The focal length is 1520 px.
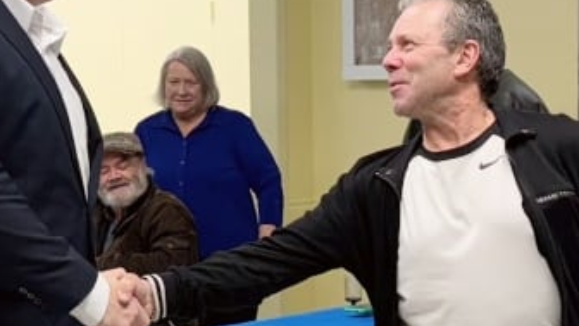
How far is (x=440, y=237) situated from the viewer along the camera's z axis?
2.57 m

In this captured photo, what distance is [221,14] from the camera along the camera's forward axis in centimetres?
856

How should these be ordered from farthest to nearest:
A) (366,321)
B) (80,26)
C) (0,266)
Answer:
(80,26) > (366,321) > (0,266)

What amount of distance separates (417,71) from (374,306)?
16.7 inches

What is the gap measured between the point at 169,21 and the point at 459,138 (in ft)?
21.0

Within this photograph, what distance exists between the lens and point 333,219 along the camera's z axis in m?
2.77

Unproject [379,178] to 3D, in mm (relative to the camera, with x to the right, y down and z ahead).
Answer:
(158, 27, 2681)

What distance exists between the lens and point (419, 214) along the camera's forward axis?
261 centimetres

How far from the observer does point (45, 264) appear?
6.78 ft

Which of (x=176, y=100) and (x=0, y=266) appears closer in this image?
(x=0, y=266)

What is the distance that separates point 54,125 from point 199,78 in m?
3.70

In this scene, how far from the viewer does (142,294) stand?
8.37 ft

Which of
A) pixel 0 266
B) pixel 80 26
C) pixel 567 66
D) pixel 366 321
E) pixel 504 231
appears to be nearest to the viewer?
pixel 0 266

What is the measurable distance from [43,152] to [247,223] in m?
3.76

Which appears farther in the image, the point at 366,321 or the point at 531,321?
the point at 366,321

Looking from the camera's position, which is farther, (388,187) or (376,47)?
(376,47)

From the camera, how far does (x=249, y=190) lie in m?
5.94

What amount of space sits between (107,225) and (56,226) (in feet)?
10.8

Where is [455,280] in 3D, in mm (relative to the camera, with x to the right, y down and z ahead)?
(276, 196, 2564)

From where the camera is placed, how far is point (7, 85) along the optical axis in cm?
214

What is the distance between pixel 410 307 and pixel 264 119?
4015 millimetres

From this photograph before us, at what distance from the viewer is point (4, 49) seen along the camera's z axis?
215cm

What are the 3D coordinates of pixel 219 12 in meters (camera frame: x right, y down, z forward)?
(-0.39, -0.84, 8.57)
